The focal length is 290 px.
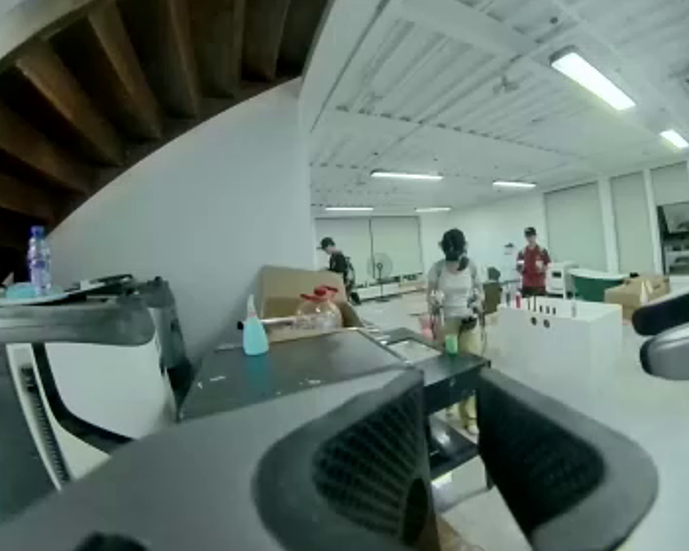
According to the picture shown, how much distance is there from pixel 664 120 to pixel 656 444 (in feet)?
12.616

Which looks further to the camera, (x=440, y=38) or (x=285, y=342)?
(x=440, y=38)

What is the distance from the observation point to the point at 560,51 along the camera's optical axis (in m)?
1.108

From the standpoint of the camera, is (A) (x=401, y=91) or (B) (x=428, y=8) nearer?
(B) (x=428, y=8)

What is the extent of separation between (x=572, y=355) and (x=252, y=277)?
3132 millimetres

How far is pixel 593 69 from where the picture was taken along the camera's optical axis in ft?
3.686

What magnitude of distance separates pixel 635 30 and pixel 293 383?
2.790 metres

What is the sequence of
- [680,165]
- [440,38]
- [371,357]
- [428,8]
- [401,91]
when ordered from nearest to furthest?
[371,357]
[428,8]
[440,38]
[401,91]
[680,165]

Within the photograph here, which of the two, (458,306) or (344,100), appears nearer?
(458,306)

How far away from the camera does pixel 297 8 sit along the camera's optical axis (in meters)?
1.339

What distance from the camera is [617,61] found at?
1288 millimetres

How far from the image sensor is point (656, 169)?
3.126 meters

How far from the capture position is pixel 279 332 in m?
1.397

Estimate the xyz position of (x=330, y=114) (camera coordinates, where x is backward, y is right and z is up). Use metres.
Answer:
(-2.781, -0.214, 1.585)

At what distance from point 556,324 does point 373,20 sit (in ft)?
10.767

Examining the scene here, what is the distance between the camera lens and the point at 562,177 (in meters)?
4.236

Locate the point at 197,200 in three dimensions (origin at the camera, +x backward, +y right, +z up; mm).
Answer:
(-1915, -964, 444)

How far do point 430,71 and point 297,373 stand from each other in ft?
7.746

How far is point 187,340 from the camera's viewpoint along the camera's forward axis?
6.383 ft

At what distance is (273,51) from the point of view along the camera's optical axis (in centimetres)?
155.8

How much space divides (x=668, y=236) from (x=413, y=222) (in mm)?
5255

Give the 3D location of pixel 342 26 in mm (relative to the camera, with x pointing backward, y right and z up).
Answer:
(-1293, -106, 1302)

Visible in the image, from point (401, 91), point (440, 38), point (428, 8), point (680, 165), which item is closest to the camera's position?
point (428, 8)
